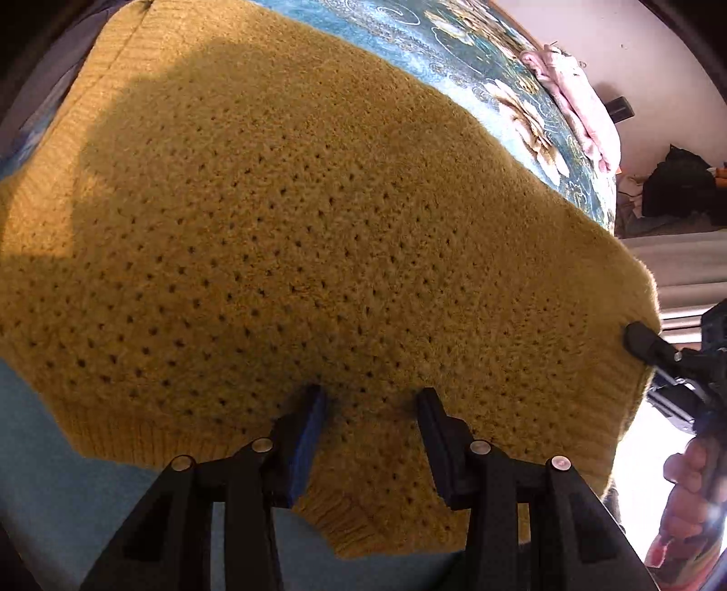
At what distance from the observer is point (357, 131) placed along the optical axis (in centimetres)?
12.9

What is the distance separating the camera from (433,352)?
12.9 cm

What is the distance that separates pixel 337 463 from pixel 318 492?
0.02 metres

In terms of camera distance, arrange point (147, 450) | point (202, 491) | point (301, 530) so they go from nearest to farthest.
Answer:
point (202, 491) < point (147, 450) < point (301, 530)

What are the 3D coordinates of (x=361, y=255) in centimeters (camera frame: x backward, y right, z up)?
(-12.3, -0.3, 2.9)

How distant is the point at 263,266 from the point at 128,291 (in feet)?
0.21

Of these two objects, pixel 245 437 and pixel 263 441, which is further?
pixel 245 437

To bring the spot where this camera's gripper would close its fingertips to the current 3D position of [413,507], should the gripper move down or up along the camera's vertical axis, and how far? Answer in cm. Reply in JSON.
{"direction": "down", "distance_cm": 5.7}

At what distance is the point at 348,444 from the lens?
0.11 m

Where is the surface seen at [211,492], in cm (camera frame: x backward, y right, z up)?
(-6.1, -4.6, -5.1)

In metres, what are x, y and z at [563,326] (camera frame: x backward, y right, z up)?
(-0.150, 0.127, -0.004)

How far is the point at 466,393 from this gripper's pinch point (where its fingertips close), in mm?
51

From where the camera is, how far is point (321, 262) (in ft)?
0.39

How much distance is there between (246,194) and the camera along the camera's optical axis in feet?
0.36

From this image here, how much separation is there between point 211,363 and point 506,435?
0.15 meters

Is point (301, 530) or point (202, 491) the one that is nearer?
point (202, 491)

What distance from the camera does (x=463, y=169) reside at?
0.482 ft

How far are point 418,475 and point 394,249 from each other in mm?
109

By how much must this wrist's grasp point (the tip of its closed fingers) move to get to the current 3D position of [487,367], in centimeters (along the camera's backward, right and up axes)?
(-0.7, 6.4, 1.0)

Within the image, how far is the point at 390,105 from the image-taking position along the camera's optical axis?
5.39 inches

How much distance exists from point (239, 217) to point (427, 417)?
0.12 metres

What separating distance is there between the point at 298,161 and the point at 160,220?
0.240 ft

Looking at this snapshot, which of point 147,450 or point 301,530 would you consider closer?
point 147,450

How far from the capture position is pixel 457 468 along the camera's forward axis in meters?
0.07

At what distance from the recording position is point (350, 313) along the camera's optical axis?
119mm

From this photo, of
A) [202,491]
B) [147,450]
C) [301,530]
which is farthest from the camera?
[301,530]

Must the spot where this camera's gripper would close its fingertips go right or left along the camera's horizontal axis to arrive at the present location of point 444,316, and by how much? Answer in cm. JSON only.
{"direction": "right", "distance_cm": 3.7}
